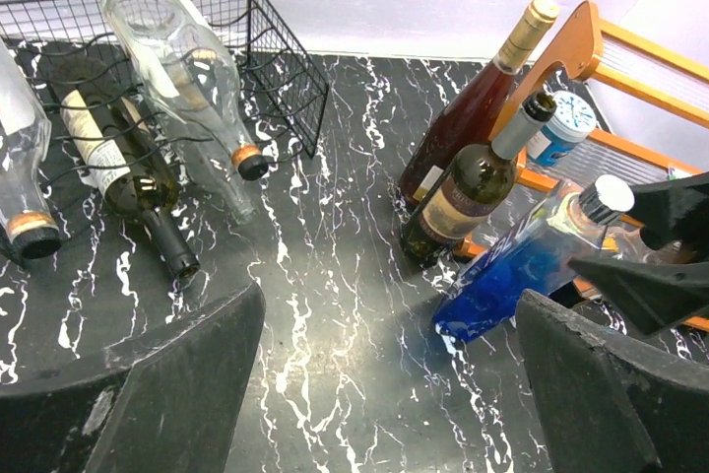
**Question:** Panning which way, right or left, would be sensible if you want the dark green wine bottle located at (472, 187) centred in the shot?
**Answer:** Right

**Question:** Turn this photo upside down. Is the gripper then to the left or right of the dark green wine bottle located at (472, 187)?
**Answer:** Right

